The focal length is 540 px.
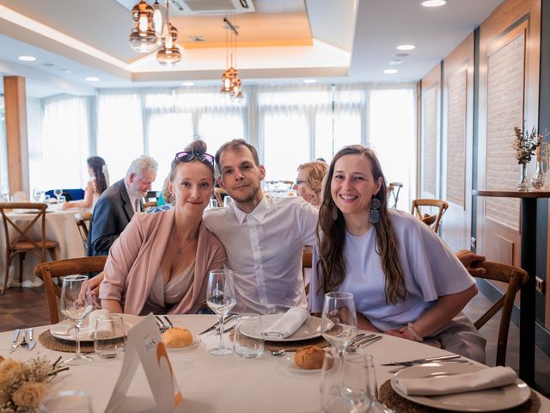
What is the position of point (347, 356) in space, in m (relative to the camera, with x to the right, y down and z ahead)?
(0.12, 0.26, 0.93)

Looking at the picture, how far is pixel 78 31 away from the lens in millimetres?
8266

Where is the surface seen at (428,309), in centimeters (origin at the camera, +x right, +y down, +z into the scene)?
(58, 39, 206)

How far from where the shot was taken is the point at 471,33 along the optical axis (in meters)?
6.50

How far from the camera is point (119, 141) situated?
1199 centimetres

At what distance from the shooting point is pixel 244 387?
1269 millimetres

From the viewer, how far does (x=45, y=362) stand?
3.82ft

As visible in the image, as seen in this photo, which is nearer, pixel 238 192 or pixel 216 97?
pixel 238 192

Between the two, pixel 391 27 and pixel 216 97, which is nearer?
pixel 391 27

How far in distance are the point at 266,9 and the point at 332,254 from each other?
6.87 m

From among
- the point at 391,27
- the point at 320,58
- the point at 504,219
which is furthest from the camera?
the point at 320,58

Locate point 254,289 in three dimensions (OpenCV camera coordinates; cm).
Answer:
(-9, 38, 247)

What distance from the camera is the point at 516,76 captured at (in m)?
4.69

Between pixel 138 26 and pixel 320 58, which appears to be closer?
pixel 138 26

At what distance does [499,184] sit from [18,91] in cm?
759

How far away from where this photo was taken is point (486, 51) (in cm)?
579

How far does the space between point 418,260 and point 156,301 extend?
1046 millimetres

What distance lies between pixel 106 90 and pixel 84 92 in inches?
19.9

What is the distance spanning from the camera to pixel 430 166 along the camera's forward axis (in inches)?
380

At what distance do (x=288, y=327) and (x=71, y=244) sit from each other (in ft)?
17.3

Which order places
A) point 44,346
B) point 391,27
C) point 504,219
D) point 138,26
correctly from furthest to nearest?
point 391,27 → point 504,219 → point 138,26 → point 44,346

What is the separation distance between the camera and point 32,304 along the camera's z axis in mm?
5402

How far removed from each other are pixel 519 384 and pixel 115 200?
10.5 ft
